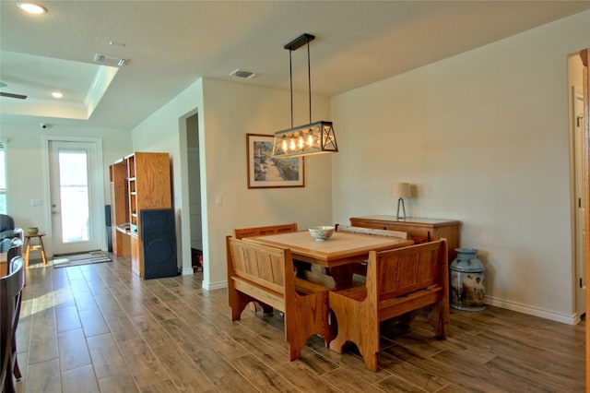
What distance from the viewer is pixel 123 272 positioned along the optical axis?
5.39m

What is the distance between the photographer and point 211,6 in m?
2.64

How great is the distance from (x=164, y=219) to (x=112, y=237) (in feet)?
9.13

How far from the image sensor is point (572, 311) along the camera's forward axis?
3070 mm

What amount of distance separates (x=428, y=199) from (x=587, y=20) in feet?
6.95

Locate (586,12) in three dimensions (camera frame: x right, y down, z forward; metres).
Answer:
(2.37, -1.49, 2.87)

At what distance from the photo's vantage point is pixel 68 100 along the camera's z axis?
6.32 meters

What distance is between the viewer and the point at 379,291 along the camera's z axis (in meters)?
2.40

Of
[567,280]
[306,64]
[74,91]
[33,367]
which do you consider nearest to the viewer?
[33,367]

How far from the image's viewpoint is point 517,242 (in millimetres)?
3383

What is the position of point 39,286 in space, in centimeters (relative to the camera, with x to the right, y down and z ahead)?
(-338, 119, 467)

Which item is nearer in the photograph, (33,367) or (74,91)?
(33,367)

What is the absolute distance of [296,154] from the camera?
328cm

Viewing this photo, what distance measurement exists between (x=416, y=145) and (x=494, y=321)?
6.86 ft

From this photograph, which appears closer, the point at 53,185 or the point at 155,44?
the point at 155,44

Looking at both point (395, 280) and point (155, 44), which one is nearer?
point (395, 280)

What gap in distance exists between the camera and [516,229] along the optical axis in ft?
11.1

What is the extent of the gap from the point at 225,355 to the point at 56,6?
2847 mm

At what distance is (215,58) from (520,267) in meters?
3.67

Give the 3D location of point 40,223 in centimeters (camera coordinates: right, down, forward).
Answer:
(-488, 52, 678)

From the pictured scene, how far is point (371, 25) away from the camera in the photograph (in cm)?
304

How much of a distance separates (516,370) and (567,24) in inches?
111

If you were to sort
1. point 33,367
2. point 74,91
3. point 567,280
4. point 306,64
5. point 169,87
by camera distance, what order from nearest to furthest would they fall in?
1. point 33,367
2. point 567,280
3. point 306,64
4. point 169,87
5. point 74,91
